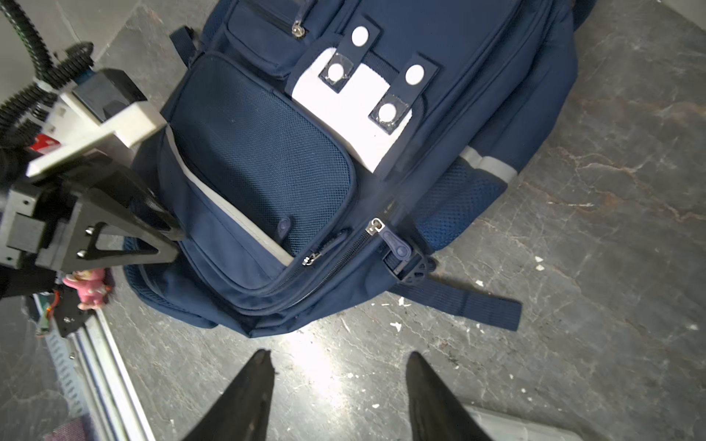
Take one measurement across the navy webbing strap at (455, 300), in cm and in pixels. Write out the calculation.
Physical size ≈ 2.4 cm
Endpoints: (452, 314), (458, 288)
Size in the image = √((458 − 452)² + (314 − 288)²) = 27 px
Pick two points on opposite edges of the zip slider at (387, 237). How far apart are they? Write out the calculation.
Physical size ≈ 4.1 cm
Endpoints: (369, 222), (409, 257)
Size in the image = √((409 − 369)² + (257 − 222)²) = 53 px
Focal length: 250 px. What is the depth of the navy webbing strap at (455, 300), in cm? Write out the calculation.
Depth = focal length × physical size ÷ size in the image = 250 × 2.4 ÷ 27 = 22.2 cm
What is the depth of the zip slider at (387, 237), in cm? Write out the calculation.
Depth = focal length × physical size ÷ size in the image = 250 × 4.1 ÷ 53 = 19.3 cm
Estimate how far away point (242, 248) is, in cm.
22.4
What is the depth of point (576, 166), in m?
0.222
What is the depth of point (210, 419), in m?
0.061
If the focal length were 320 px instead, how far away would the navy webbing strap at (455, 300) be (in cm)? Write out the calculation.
Depth = focal length × physical size ÷ size in the image = 320 × 2.4 ÷ 27 = 28.4 cm
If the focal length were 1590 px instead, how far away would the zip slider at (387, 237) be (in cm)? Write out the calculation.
Depth = focal length × physical size ÷ size in the image = 1590 × 4.1 ÷ 53 = 123.0 cm
